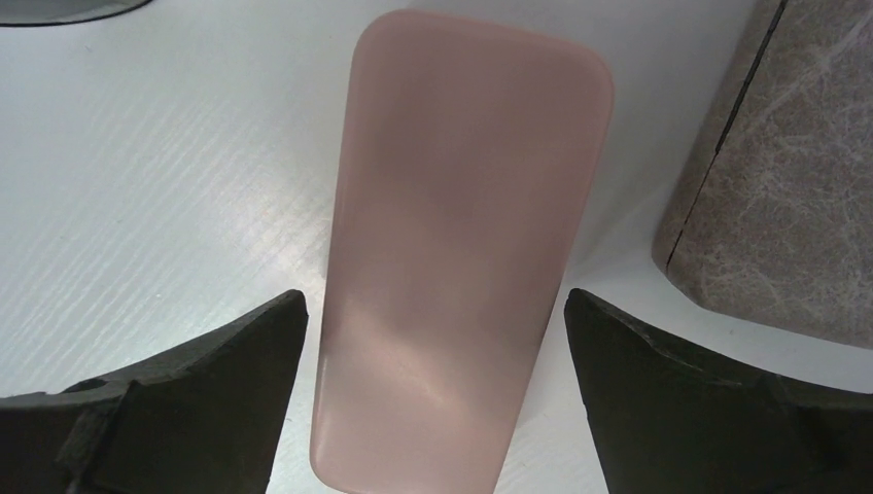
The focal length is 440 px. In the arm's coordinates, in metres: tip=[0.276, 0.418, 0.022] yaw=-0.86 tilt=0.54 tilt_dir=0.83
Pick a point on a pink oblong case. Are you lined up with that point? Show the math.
Pink oblong case: pixel (463, 236)
Going straight down, the gripper lands at: (434, 298)
Error right in the image ≈ 0.009 m
Error up in the image ≈ 0.028 m
Image right, in the arm's axes = (cos(yaw), sin(yaw)) = (cos(-0.86), sin(-0.86)) = (0.652, -0.758)
Image up, in the arm's axes = (-sin(yaw), cos(yaw)) = (0.758, 0.652)
Move = error right * image right + error up * image up = 0.009 * (0.652, -0.758) + 0.028 * (0.758, 0.652) = (0.027, 0.011) m
Target = tip + move = (0.276, 0.418) + (0.027, 0.011) = (0.303, 0.429) m
Length of the move = sqrt(0.027^2 + 0.011^2) = 0.029 m
Lined up (within 0.02 m)? 0.029 >= 0.02, so no
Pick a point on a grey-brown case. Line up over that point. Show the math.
Grey-brown case: pixel (782, 175)
Going straight down, the gripper lands at: (434, 298)
Error right in the image ≈ 0.088 m
Error up in the image ≈ 0.047 m
Image right, in the arm's axes = (cos(yaw), sin(yaw)) = (cos(-0.86), sin(-0.86)) = (0.652, -0.758)
Image up, in the arm's axes = (-sin(yaw), cos(yaw)) = (0.758, 0.652)
Move = error right * image right + error up * image up = 0.088 * (0.652, -0.758) + 0.047 * (0.758, 0.652) = (0.093, -0.036) m
Target = tip + move = (0.276, 0.418) + (0.093, -0.036) = (0.369, 0.382) m
Length of the move = sqrt(0.093^2 + (-0.036)^2) = 0.100 m
Lined up before the move (within 0.02 m)? 0.100 >= 0.02, so no
